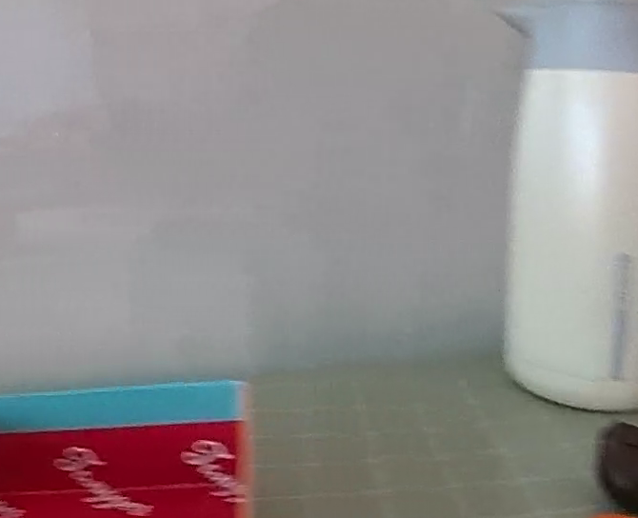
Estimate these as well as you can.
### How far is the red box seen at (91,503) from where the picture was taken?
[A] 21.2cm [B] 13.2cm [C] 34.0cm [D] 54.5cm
C

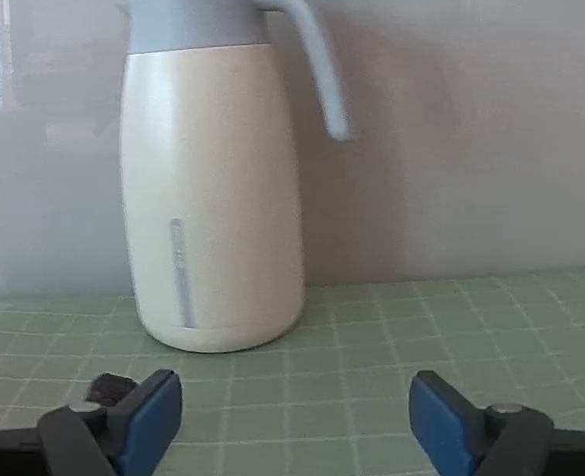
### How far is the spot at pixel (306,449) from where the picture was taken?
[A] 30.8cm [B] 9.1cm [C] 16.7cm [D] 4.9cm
A

